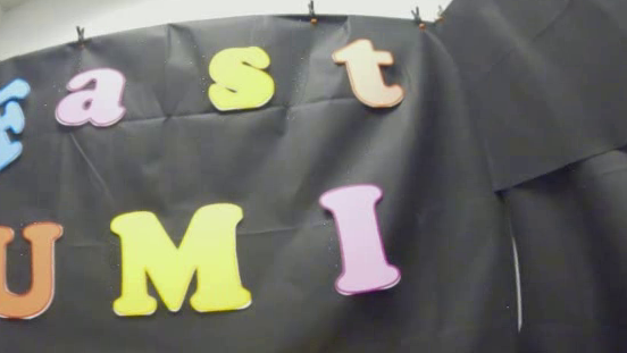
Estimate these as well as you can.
Input: Compared with the spot at (119, 139), is the spot at (348, 23) closer to the camera?
Output: No
Input: Say how far the spot at (348, 23) is from the spot at (198, 39). Measure in mm. Tell me briefly.
Output: Around 503 mm, point to point.
Input: The spot at (160, 269) vs the spot at (293, 176), which is nearer the lens? Tell me briefly.
Output: Should be the spot at (160, 269).
Input: Need depth of the spot at (414, 219) from the camera. Measure in mm. Tell me briefly.
Output: It's about 958 mm away.
Input: What's the straight distance from the spot at (39, 95) over to the spot at (293, 176)? Measure in mm. Tell me briefly.
Output: Straight line: 827 mm.
Input: From where the camera is, is the spot at (198, 39) the more distant one compared to the spot at (39, 95)?
Output: Yes
